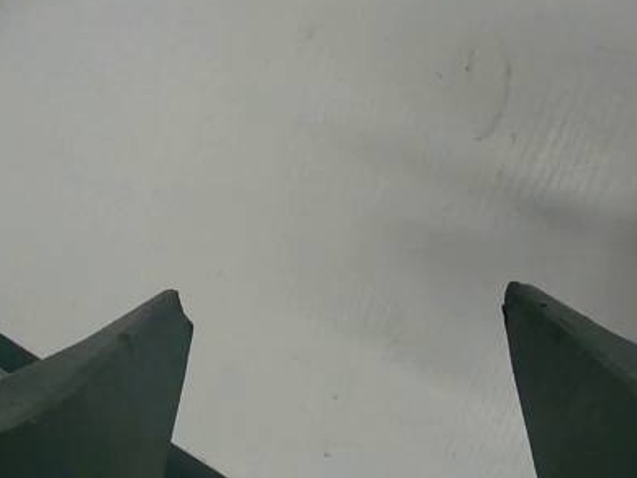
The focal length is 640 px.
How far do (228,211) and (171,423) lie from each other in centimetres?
19.5

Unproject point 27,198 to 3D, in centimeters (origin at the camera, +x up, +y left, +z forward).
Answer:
(2.4, 17.3, 38.9)

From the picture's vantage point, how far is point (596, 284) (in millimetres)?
243

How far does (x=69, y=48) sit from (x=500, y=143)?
249mm

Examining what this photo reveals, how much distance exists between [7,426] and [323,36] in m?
0.24

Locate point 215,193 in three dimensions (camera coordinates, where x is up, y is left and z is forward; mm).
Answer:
(23, 51, 324)

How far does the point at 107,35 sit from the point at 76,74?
0.101 ft

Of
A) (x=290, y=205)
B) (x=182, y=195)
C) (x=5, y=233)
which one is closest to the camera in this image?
(x=290, y=205)

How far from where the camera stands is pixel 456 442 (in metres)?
0.28

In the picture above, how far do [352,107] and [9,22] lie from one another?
233 mm

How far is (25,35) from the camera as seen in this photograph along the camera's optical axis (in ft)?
1.24

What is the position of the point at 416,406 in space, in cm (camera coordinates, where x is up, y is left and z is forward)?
(-7.4, -4.4, 28.3)

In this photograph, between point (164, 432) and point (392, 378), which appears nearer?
point (164, 432)

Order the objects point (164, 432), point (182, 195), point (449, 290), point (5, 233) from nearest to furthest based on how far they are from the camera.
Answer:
point (164, 432) < point (449, 290) < point (182, 195) < point (5, 233)

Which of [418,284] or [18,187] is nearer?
[418,284]

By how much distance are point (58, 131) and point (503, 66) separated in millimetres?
254

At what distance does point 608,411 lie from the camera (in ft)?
0.30

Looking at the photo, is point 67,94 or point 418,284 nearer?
point 418,284

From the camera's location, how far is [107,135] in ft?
1.16

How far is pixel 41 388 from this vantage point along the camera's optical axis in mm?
90

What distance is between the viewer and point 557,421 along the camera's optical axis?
11.4 centimetres

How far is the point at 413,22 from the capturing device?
269 millimetres

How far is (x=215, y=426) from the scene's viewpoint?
335 millimetres
